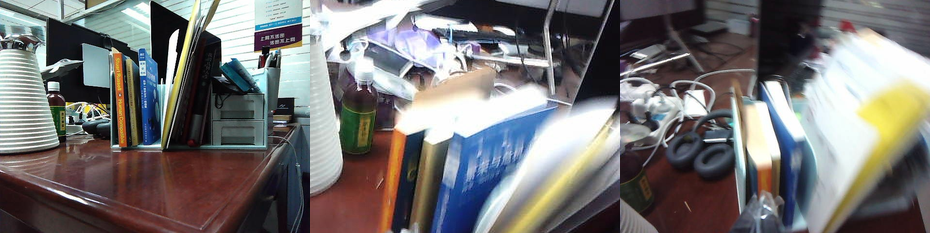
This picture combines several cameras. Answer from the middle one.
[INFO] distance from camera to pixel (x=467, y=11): 1046 millimeters.
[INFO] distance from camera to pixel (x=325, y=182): 567 millimeters.
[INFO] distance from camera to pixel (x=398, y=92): 718 millimeters.
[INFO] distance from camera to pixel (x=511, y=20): 1085 millimeters.
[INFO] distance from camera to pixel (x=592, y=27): 1175 millimeters.
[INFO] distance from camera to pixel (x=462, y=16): 1051 millimeters.
